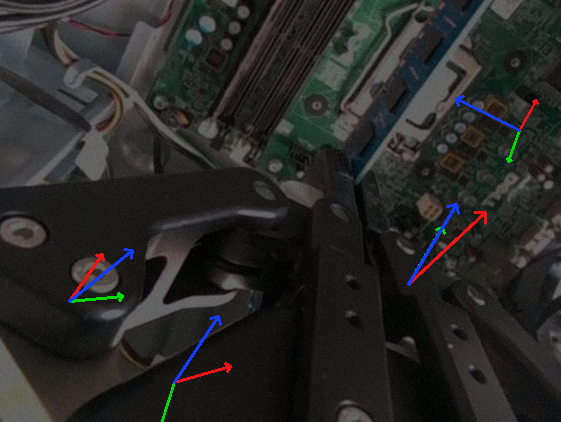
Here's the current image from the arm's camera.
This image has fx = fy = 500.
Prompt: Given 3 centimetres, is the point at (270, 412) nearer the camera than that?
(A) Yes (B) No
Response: B

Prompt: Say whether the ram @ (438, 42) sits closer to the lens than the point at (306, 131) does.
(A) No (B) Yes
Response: B

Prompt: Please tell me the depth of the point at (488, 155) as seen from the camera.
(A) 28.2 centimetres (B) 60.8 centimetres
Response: A

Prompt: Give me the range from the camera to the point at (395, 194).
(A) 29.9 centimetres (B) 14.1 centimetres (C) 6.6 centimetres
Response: A

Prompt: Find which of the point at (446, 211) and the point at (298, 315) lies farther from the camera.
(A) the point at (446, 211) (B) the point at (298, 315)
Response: A

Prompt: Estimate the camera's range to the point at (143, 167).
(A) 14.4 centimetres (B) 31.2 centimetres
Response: B

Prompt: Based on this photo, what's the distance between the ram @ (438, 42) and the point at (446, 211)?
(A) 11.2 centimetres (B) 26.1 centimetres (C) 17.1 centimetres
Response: C

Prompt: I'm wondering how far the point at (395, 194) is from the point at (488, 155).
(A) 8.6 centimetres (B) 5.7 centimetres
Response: B

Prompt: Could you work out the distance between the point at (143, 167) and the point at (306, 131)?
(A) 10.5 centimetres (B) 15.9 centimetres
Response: A

